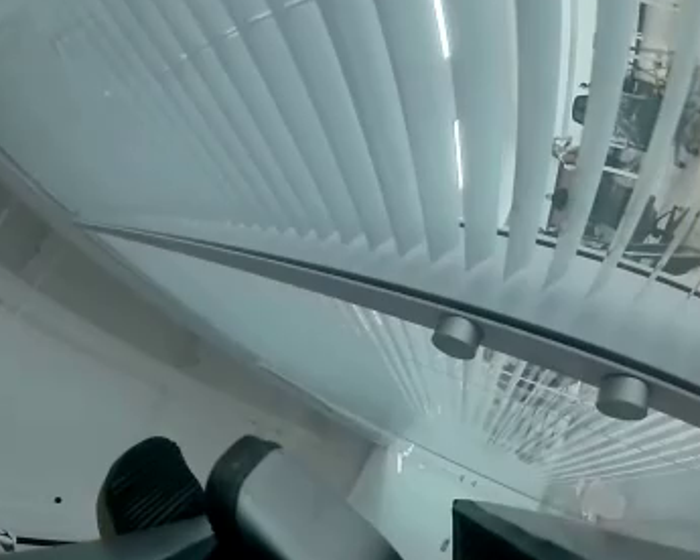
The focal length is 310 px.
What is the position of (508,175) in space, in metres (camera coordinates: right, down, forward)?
(0.076, -0.054, 0.142)

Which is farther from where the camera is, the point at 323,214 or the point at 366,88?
the point at 323,214

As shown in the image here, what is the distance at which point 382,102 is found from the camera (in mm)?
148

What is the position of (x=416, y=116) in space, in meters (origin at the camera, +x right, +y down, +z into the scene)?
(0.031, -0.081, 0.145)

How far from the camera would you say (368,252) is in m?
0.249

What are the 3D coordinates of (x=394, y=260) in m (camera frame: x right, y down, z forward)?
(0.034, -0.015, 0.236)

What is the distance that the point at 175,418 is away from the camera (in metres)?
2.236

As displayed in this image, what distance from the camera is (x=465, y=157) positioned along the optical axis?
148 mm

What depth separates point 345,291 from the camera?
0.899 ft

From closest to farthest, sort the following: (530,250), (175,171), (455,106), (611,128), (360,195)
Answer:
(611,128) → (455,106) → (530,250) → (360,195) → (175,171)

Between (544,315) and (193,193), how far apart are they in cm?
35.1

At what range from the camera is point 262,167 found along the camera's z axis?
23.5 cm

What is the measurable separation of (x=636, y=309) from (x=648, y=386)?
0.054 m

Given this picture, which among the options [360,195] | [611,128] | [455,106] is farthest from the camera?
[360,195]

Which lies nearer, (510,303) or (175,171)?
(510,303)

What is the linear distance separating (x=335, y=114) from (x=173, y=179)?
240 mm

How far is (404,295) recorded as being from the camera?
234mm

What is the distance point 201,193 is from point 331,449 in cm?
340.4

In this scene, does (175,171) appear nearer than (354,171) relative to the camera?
No

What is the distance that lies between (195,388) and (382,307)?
8.764 ft

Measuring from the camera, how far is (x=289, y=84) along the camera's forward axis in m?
0.163

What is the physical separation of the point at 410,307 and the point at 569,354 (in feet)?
0.394

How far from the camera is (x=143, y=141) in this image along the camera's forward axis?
279 millimetres
